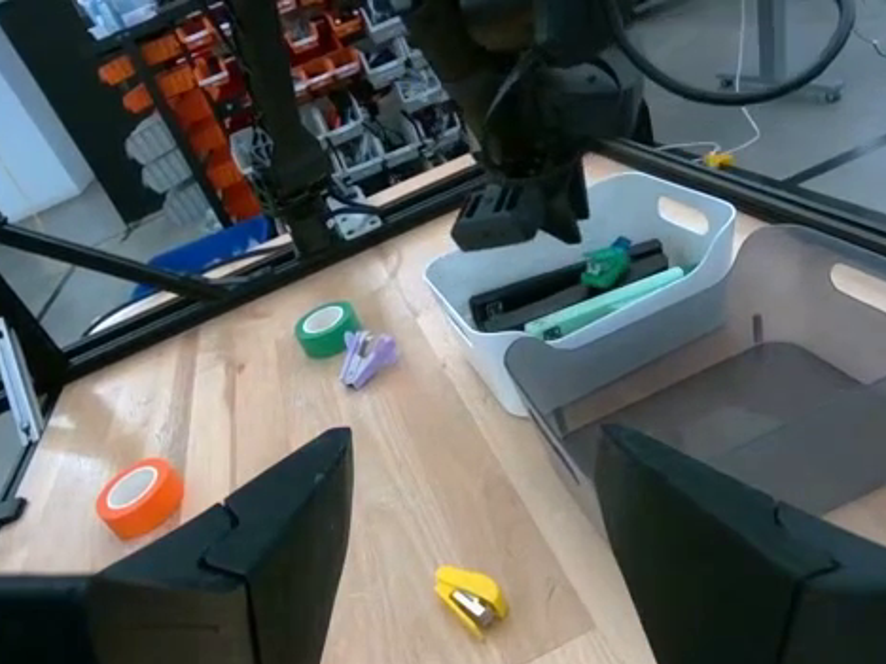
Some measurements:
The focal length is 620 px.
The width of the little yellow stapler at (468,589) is 25 millimeters.
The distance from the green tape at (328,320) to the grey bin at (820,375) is 398 millimeters.
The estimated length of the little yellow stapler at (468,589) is 36 millimeters.
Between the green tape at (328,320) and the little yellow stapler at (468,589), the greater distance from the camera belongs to the green tape.
